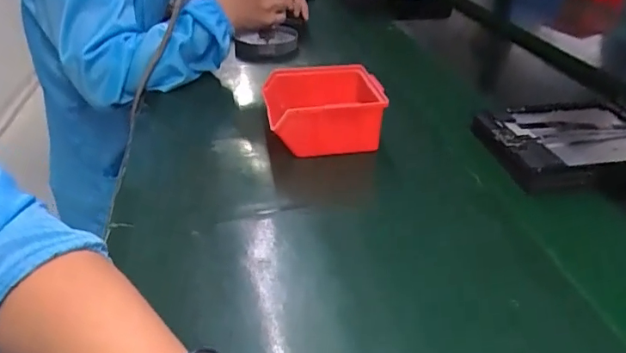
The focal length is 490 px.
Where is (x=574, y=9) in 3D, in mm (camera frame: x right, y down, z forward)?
(627, -401, 1177)

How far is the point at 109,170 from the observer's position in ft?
2.861

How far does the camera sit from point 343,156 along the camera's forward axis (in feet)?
1.917

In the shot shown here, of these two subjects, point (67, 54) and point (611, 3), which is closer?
point (67, 54)

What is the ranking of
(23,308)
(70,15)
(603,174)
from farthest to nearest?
(70,15), (603,174), (23,308)

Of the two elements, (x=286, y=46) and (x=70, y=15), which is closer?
(x=70, y=15)

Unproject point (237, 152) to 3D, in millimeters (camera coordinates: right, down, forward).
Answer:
(-93, -29, 607)

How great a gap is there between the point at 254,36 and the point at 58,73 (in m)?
0.313

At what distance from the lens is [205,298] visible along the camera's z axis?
399 millimetres

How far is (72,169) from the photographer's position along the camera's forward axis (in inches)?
33.63

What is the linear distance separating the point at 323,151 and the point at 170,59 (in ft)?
0.953

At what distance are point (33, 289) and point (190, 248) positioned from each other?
0.173 metres

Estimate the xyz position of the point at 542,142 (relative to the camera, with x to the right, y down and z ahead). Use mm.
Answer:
(263, -39, 564)

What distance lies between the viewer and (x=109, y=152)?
858mm

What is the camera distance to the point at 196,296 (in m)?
0.400

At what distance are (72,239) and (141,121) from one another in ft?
1.301

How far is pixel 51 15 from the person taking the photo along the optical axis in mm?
688

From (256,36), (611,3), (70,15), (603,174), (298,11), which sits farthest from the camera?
(611,3)

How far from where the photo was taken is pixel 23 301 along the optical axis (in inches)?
11.10

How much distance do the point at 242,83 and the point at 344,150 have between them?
9.69 inches

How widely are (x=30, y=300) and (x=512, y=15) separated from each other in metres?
1.326

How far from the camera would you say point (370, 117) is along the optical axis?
545 mm

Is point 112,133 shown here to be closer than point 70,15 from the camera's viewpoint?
No
